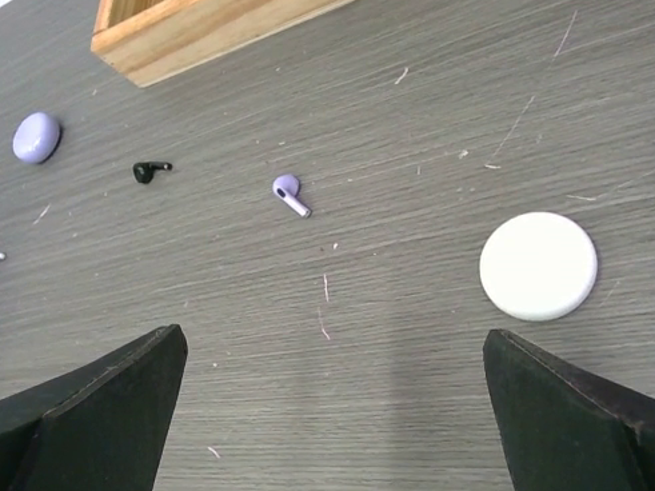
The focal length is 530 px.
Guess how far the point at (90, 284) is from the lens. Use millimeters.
Around 403 millimeters.
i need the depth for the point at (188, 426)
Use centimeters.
Around 31.0 centimeters.
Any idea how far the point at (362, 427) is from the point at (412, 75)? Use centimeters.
Around 20.5 centimeters.
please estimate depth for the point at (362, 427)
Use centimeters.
Around 25.6 centimeters.
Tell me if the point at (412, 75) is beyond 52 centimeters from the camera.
No.
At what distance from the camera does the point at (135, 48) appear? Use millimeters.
Around 413 millimeters.
